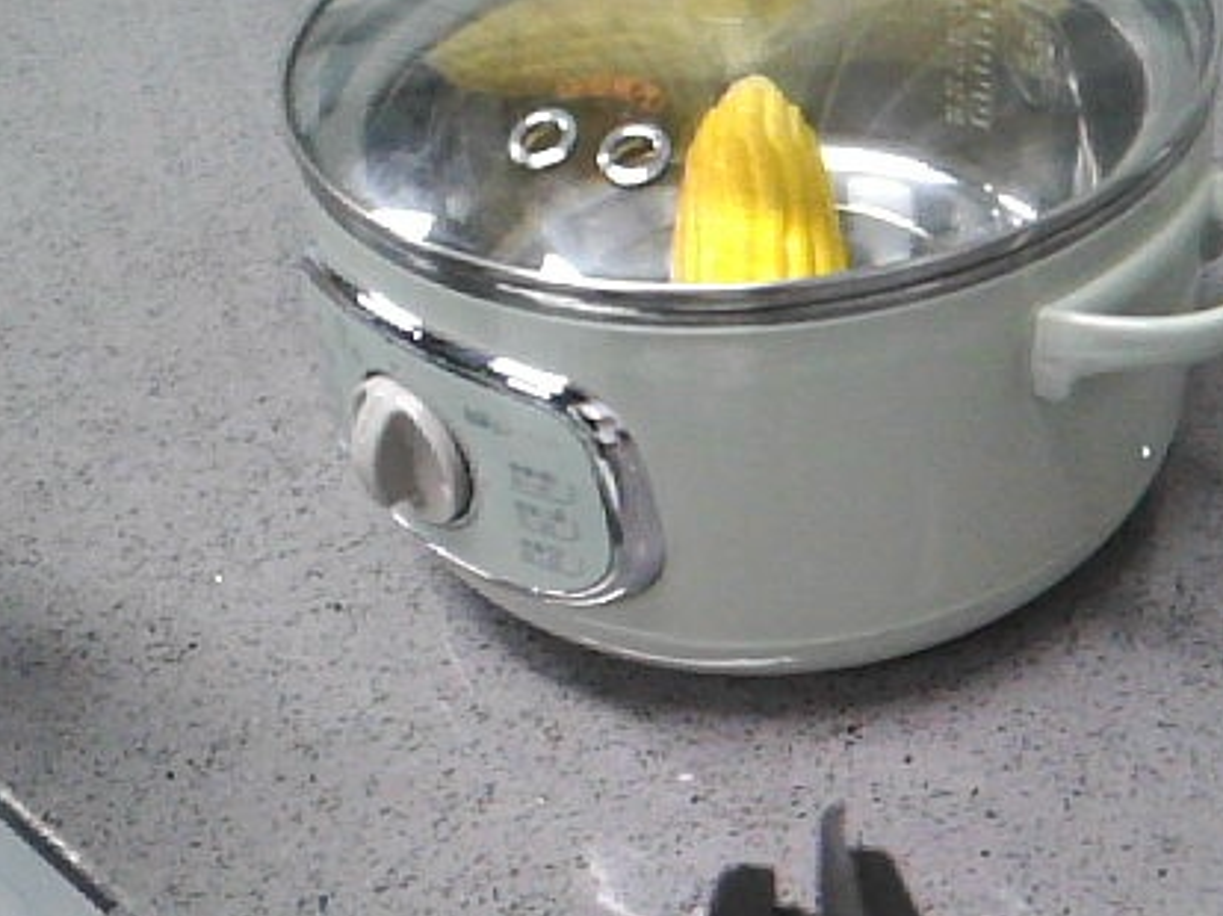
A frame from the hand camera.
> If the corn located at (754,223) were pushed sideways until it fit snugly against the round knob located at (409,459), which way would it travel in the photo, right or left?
Left
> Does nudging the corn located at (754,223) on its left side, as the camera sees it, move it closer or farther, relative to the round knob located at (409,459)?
Farther
